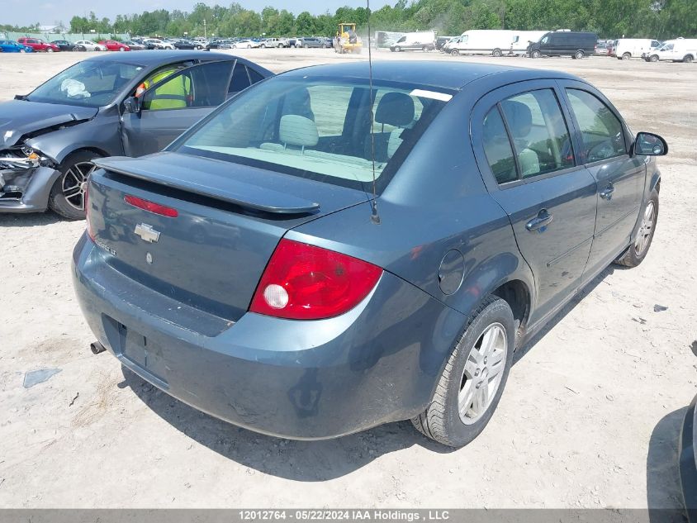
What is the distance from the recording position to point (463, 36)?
56507 mm

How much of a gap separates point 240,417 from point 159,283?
69cm

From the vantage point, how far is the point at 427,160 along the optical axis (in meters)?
2.52

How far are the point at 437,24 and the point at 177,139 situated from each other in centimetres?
8328

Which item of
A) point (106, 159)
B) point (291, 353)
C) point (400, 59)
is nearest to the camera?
point (291, 353)

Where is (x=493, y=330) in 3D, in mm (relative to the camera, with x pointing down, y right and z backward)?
(333, 696, -2844)

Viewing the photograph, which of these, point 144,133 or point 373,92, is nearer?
point 373,92

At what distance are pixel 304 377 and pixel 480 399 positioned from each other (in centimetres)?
115

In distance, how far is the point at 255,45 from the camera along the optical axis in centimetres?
7968

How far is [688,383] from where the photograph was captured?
3499mm

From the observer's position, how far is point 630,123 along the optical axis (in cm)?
1382

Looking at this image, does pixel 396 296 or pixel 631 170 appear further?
pixel 631 170

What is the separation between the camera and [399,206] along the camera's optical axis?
7.75 ft

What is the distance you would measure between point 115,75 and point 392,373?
587 cm

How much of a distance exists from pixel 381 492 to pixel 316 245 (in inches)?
47.0

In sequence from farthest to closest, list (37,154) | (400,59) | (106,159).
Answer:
(37,154) → (400,59) → (106,159)

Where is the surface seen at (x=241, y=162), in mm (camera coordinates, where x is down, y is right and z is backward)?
(-472, -510, -2824)

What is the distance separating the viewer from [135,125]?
6.44m

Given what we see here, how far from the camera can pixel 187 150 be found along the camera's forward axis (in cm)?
318

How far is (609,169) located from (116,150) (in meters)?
4.90

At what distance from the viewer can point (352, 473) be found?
2715mm

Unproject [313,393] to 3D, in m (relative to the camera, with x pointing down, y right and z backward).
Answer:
(0.48, -0.13, -2.14)

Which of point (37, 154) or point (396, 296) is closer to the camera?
point (396, 296)
